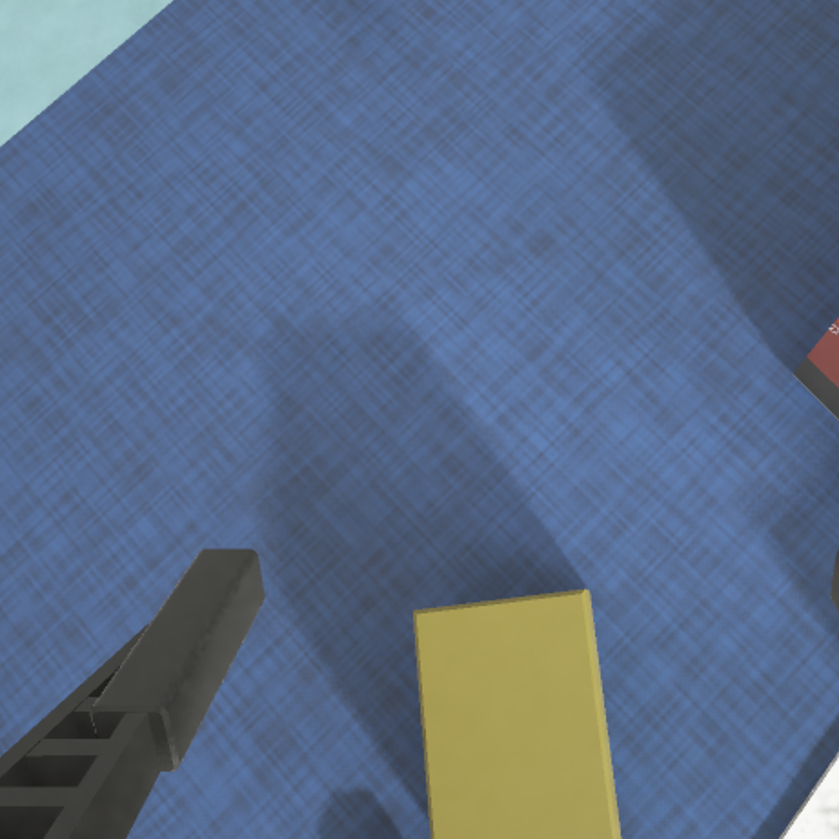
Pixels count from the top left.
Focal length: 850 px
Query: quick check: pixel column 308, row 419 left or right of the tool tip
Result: Left.
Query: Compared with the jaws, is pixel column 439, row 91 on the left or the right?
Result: Left.
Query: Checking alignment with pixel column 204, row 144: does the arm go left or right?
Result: Left.
